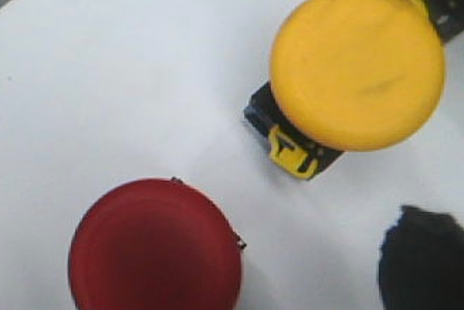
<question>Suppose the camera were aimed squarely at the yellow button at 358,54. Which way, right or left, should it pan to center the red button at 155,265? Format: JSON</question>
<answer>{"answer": "left"}</answer>
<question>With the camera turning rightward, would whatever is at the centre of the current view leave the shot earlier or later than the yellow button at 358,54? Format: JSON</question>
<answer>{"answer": "earlier"}</answer>
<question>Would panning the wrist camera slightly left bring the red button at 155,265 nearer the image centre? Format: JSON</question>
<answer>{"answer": "yes"}</answer>
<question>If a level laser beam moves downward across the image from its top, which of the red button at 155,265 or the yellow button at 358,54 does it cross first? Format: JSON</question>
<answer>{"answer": "the yellow button"}</answer>
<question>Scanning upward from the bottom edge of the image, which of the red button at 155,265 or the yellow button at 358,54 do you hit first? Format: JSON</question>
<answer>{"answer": "the red button"}</answer>
